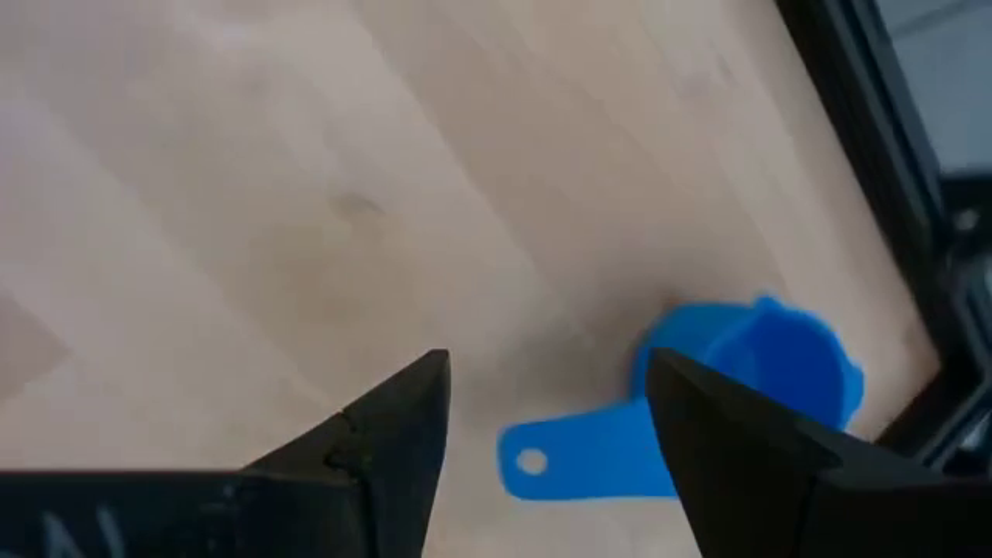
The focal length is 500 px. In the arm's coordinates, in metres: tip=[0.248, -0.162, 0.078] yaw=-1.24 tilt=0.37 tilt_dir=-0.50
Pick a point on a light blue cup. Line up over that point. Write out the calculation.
Light blue cup: at (763, 341)
Going straight down, the gripper lands at: (459, 306)
Error right in the picture: about 0.126 m
Error up in the picture: about -0.017 m
Picture right, in the arm's axes = (cos(yaw), sin(yaw)) = (cos(-1.24), sin(-1.24)) = (0.325, -0.946)
Picture up, in the arm's axes = (-sin(yaw), cos(yaw)) = (0.946, 0.325)
Move = error right * picture right + error up * picture up = 0.126 * (0.325, -0.946) + (-0.017) * (0.946, 0.325) = (0.025, -0.125) m
New position = tip + move = (0.248, -0.162) + (0.025, -0.125) = (0.273, -0.287) m
Distance to move = sqrt(0.025^2 + (-0.125)^2) = 0.127 m
Lined up before the move (within 0.02 m)? 0.127 >= 0.02, so no
